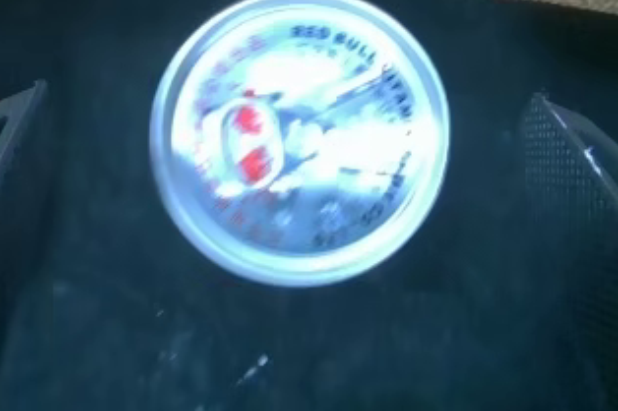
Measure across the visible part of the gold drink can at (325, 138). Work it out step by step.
True span ≈ 6.0 cm
Edge pixels: (150, 138), (447, 138)
Apparent span = 447 - 150 = 297 px
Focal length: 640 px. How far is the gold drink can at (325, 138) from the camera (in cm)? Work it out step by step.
Distance from the camera = focal length · true span / apparent span = 640 · 6.0 / 297 = 12.9 cm
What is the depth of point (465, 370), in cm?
21.9
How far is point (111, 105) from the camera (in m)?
0.224
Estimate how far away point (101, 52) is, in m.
0.222
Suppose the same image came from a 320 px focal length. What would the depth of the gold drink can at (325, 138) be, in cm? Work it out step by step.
Distance from the camera = focal length · true span / apparent span = 320 · 6.0 / 297 = 6.5 cm
